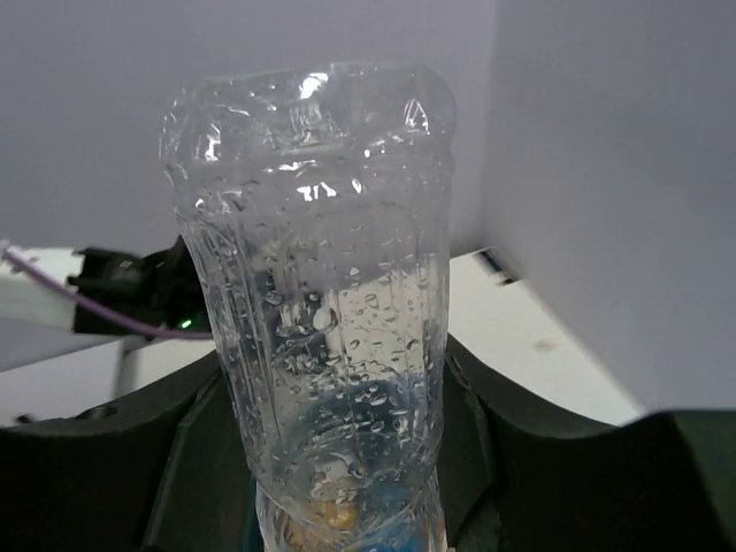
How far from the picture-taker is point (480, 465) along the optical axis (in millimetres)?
79

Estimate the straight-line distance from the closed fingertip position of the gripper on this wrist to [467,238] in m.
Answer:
0.854

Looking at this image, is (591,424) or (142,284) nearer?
(591,424)

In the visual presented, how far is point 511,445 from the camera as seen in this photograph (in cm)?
6.3

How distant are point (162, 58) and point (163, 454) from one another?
26.12 inches

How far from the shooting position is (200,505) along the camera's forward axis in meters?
0.084

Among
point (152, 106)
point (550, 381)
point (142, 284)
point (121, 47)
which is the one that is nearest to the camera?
point (142, 284)

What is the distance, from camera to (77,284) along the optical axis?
15.68 inches

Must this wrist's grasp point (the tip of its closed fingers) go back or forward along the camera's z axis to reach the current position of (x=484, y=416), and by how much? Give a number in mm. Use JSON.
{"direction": "back", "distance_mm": 72}

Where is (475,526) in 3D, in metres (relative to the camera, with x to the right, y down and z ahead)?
(0.020, 0.045, 0.083)

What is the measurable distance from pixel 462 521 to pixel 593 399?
64.8 cm

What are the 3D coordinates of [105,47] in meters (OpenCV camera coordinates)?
(-0.334, -0.299, 0.565)

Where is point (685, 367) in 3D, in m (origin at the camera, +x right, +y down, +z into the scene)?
(0.375, 0.100, 0.525)

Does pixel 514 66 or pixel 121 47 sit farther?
pixel 514 66

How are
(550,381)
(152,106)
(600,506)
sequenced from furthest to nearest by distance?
1. (550,381)
2. (152,106)
3. (600,506)

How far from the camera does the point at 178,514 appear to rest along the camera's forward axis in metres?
0.075

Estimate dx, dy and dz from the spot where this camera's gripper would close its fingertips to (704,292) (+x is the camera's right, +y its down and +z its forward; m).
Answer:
(0.370, -0.006, 0.332)

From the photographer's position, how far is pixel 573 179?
63.3 centimetres

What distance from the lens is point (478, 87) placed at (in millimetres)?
776

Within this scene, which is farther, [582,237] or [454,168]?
[454,168]

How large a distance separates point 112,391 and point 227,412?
75.7 centimetres

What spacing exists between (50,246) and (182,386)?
0.750 meters

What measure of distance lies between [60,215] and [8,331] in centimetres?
25.1

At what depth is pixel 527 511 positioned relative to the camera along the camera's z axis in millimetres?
61

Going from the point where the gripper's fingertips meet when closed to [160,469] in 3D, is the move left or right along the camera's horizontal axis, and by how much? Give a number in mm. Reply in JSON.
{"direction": "left", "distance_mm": 25}

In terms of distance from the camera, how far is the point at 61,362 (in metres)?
0.789

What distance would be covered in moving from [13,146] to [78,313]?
35.2 centimetres
